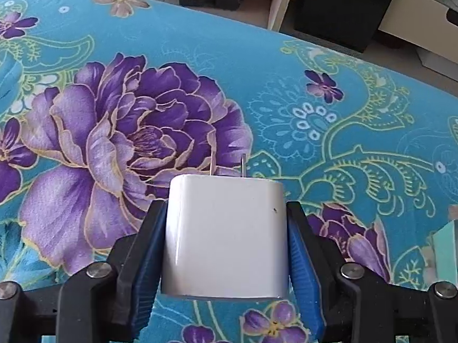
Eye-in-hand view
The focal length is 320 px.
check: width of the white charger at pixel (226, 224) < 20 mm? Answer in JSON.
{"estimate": false}

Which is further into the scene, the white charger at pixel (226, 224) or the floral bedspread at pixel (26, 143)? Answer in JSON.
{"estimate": "floral bedspread"}

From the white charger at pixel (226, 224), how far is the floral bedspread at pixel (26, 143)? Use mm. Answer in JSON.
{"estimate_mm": 201}

